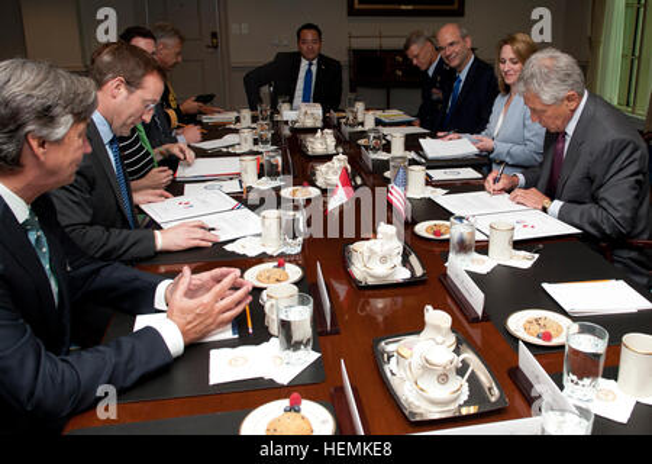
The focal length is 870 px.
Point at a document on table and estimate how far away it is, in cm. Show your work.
Position in the image: (528, 224)
Edges: (475, 221), (581, 231)
Apparent size = sqrt((581 - 475)^2 + (231 - 221)^2) = 106 px
Physical size: about 29.9 cm
Depth = focal length * physical size / apparent size = 870 * 29.9 / 106 = 245.4 cm
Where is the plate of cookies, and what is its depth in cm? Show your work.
Position in the image: (289, 418)
Edges: (242, 421), (333, 418)
Apparent size = sqrt((333 - 242)^2 + (421 - 418)^2) = 91 px
Physical size: about 16.7 cm
Depth = focal length * physical size / apparent size = 870 * 16.7 / 91 = 159.7 cm
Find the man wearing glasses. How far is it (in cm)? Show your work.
Position in the image: (105, 164)
Edges: (119, 42), (119, 260)
Apparent size = 260 - 42 = 218 px
Physical size: about 62.6 cm
Depth = focal length * physical size / apparent size = 870 * 62.6 / 218 = 249.8 cm
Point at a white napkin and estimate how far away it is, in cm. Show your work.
Position in the image: (254, 363)
Edges: (209, 366), (320, 354)
Apparent size = sqrt((320 - 209)^2 + (366 - 354)^2) = 112 px
Physical size: about 22.7 cm
Depth = focal length * physical size / apparent size = 870 * 22.7 / 112 = 176.3 cm
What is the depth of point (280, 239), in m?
2.29
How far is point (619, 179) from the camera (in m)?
2.51
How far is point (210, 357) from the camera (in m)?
1.78
